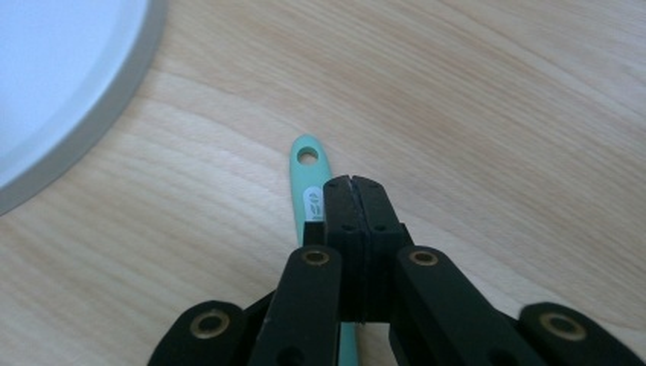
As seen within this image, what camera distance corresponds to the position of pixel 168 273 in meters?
0.12

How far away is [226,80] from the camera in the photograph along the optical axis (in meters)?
0.14

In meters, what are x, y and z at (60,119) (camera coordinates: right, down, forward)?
(-0.097, -0.023, 0.121)

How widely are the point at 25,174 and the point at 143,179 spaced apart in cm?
3.9

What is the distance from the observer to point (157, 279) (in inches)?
4.51

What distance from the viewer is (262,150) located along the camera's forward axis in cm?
12.8

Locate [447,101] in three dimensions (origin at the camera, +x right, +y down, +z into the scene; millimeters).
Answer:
(50, -33, 133)

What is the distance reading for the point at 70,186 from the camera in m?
0.12

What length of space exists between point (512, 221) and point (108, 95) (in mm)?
158

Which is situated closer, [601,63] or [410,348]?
[410,348]

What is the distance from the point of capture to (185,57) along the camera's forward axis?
0.464ft

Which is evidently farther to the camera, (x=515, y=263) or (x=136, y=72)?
(x=136, y=72)

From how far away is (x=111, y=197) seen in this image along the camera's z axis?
12.4cm

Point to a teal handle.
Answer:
(308,163)

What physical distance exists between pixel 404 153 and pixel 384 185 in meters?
0.01

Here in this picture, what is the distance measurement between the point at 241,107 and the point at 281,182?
3.6 centimetres

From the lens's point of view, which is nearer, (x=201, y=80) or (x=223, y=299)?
(x=223, y=299)

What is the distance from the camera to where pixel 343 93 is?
0.14 metres
